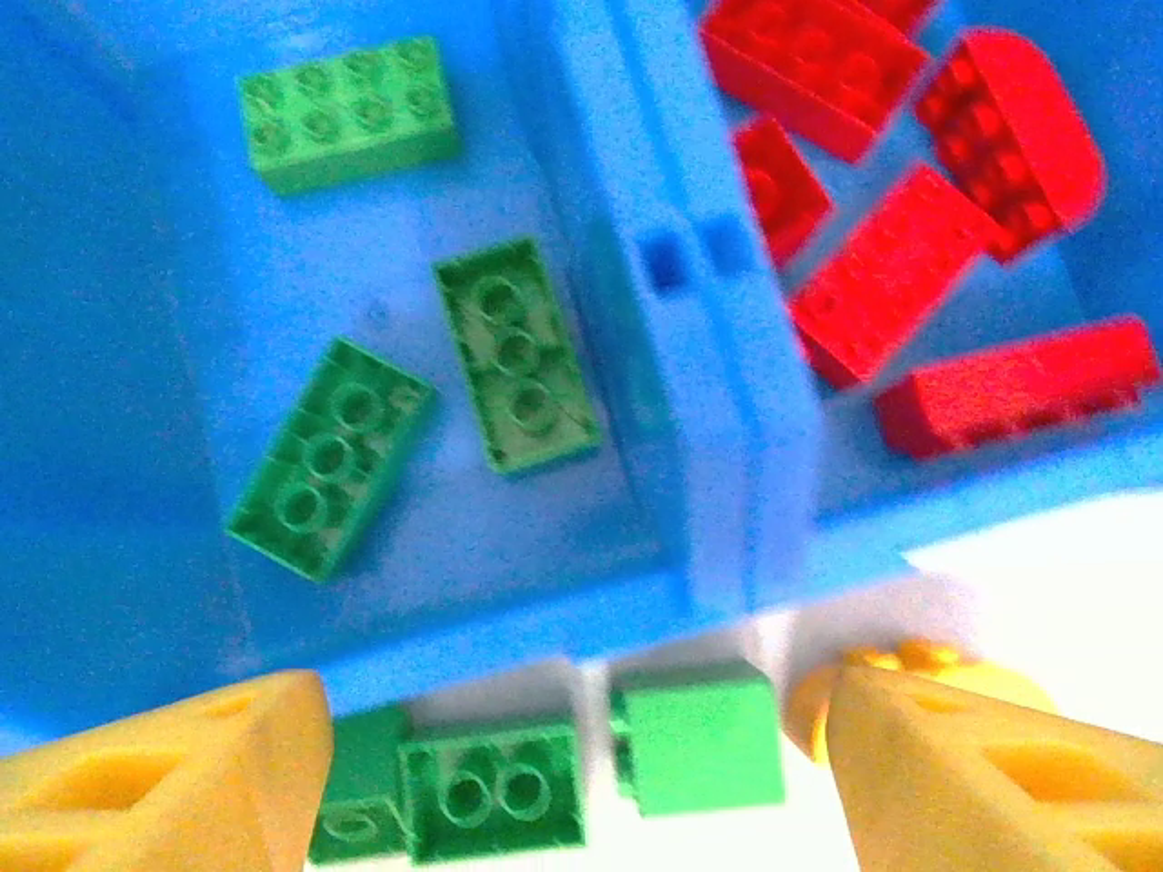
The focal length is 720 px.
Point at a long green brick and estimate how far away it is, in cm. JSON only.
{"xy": [491, 791], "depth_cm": 19.3}
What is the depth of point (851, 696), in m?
0.09
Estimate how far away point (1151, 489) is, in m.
0.17
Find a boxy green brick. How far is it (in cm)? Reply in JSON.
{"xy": [360, 812], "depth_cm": 19.2}
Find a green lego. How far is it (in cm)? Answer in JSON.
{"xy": [329, 122], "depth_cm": 21.7}
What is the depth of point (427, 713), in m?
0.21
